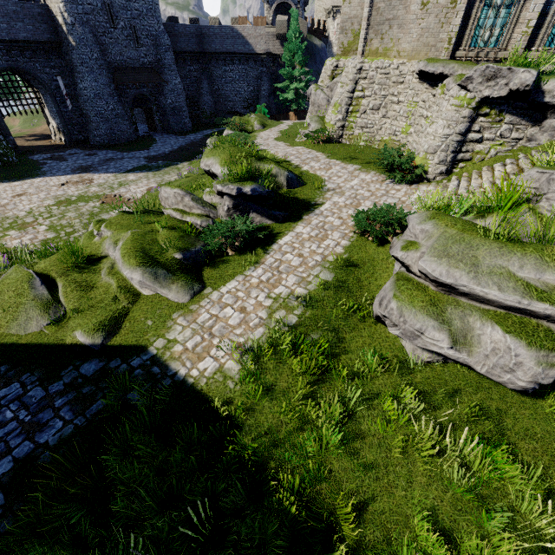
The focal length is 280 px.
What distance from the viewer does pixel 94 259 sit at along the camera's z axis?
8.63 metres

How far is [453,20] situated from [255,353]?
1843 cm

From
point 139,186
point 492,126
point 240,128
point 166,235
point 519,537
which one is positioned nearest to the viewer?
point 519,537

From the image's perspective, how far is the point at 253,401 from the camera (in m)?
5.48

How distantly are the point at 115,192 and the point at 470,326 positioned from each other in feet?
67.8

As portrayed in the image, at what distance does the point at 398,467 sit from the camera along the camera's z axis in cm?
469

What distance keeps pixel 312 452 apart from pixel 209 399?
2.19m

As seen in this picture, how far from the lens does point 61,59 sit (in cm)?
2734

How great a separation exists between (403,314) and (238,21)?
4689cm

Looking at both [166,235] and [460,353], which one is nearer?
[460,353]

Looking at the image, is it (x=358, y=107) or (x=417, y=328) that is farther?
(x=358, y=107)

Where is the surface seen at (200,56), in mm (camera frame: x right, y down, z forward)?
(-10060, -28929, 36375)

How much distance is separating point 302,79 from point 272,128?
12.0 metres

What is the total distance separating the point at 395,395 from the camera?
18.6 feet

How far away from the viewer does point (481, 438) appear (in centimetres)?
504

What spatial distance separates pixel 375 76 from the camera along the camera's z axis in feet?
53.8

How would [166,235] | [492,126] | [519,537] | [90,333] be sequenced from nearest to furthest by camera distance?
[519,537] < [90,333] < [166,235] < [492,126]

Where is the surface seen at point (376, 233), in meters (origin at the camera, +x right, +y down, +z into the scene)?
(3.11, -1.37, 8.68)

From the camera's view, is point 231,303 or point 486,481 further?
point 231,303

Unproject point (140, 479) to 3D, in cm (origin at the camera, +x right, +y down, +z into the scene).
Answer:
(-219, 322, 443)

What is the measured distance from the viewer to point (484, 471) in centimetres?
466

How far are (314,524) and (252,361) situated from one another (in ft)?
9.61

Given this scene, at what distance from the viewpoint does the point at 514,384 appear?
4957 millimetres
